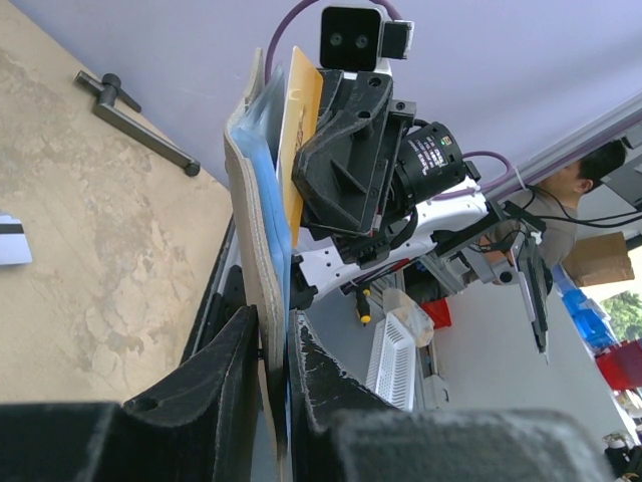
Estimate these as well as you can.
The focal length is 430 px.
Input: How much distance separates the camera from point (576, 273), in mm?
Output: 2855 millimeters
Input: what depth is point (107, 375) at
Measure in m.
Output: 0.463 meters
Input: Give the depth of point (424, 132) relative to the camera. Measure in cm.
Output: 35.6 centimeters
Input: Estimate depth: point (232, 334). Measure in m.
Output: 0.110 meters
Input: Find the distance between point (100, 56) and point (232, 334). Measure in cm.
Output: 75.0 centimeters
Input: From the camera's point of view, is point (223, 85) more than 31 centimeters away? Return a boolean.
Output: true
